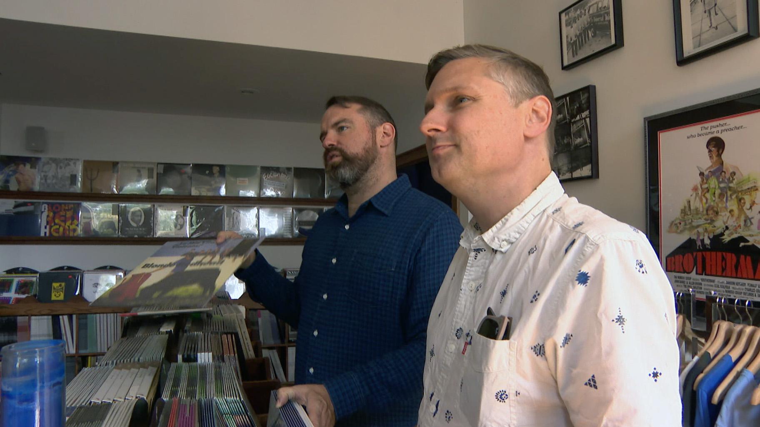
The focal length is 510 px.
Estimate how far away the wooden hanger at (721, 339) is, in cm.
129.4
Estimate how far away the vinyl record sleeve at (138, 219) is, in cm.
457.4
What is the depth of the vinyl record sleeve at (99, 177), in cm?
448.4
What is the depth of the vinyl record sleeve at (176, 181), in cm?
468.0
